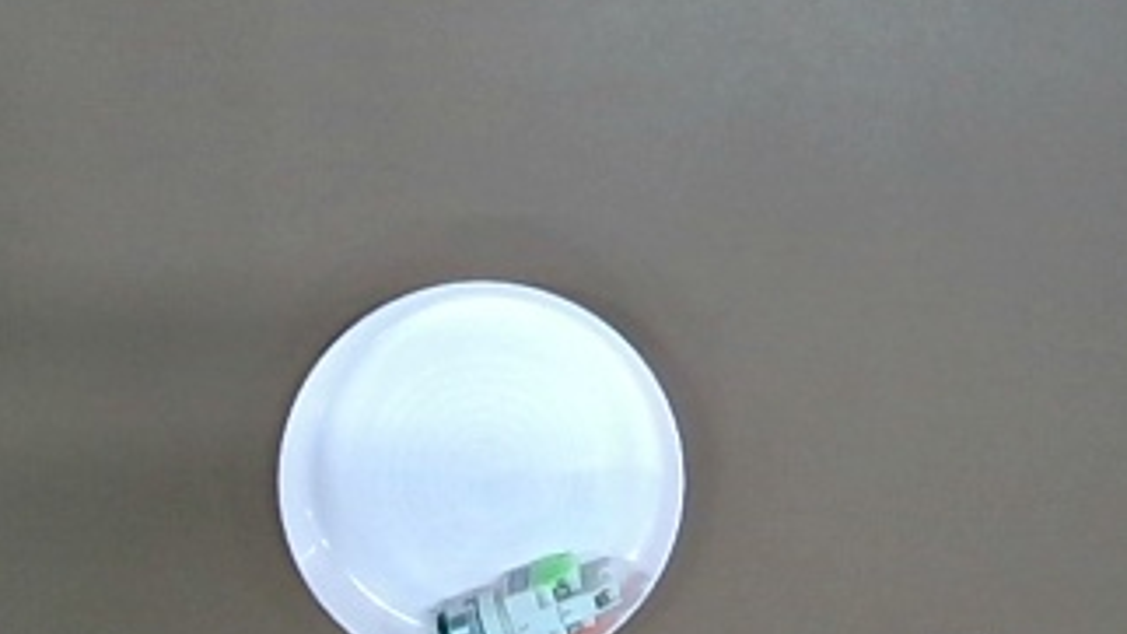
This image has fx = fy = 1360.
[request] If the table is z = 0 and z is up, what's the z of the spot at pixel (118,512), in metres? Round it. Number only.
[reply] 0.00
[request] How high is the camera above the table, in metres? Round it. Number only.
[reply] 0.63
